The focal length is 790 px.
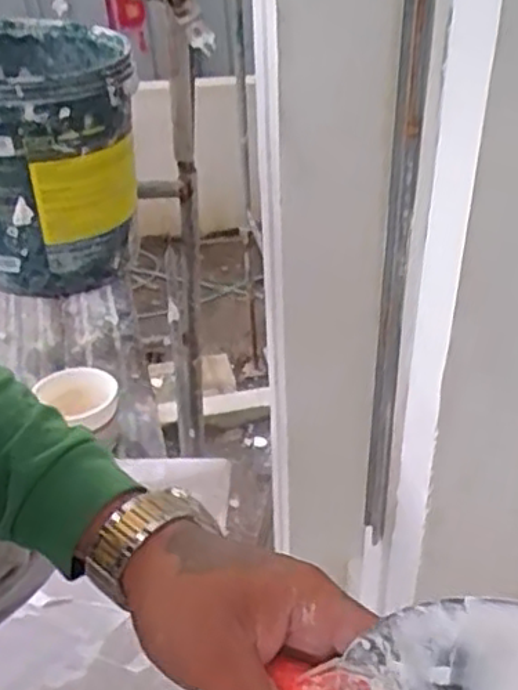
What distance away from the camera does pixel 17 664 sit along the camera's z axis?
0.72 m

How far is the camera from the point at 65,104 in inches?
42.94

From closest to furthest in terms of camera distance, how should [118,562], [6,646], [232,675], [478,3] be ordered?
[232,675] < [118,562] < [6,646] < [478,3]

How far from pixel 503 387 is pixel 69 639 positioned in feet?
2.36

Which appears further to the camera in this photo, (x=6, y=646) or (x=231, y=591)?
(x=6, y=646)

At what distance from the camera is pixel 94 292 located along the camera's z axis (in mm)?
1275

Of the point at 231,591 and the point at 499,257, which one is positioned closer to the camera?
the point at 231,591

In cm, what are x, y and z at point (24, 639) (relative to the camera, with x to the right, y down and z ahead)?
(-21.3, 27.0, 74.0)

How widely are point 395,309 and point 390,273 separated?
43 mm

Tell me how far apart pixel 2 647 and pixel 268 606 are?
0.49 m

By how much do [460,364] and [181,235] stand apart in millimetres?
886

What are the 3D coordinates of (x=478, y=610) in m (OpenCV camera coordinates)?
(0.075, 0.091, 0.260)

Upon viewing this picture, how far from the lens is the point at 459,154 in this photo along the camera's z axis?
3.940ft

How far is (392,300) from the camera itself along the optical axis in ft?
2.93

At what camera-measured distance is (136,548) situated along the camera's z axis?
1.206 ft

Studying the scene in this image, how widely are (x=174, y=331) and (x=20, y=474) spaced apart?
1.47 metres

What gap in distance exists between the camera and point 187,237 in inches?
73.72

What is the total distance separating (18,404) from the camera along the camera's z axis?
0.41 m

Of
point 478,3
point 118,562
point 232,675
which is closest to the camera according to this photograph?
point 232,675

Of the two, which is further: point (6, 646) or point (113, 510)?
point (6, 646)

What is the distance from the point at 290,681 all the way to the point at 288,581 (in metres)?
0.04

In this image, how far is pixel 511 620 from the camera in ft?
0.82

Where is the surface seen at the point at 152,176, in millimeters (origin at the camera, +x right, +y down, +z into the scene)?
(-225, -364, 1796)
